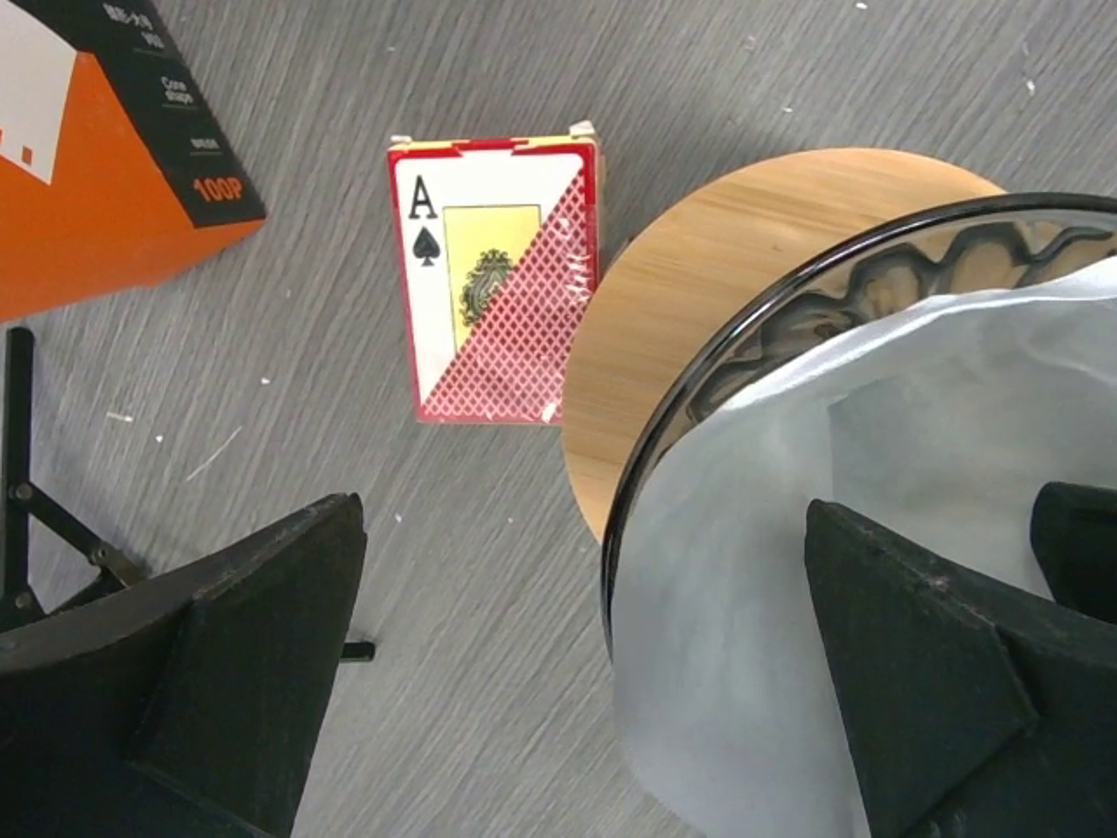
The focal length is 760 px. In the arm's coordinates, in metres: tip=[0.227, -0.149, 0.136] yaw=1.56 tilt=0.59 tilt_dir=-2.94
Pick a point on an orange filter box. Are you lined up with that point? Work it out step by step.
Orange filter box: pixel (53, 184)
Going straight down, the gripper lands at: (604, 456)
Error right in the image ≈ -0.133 m
Error up in the image ≈ 0.064 m
Image right, in the arm's axes = (cos(yaw), sin(yaw)) = (cos(1.56), sin(1.56)) = (0.011, 1.000)
Image up, in the arm's axes = (-sin(yaw), cos(yaw)) = (-1.000, 0.011)
Move = error right × image right + error up × image up = -0.133 × (0.011, 1.000) + 0.064 × (-1.000, 0.011) = (-0.065, -0.132) m
Goal = tip + move = (0.227, -0.149) + (-0.065, -0.132) = (0.162, -0.281) m
Length of the move = √((-0.065)² + (-0.132)²) = 0.147 m
Lined up (within 0.02 m)? 0.147 ≥ 0.02, so no
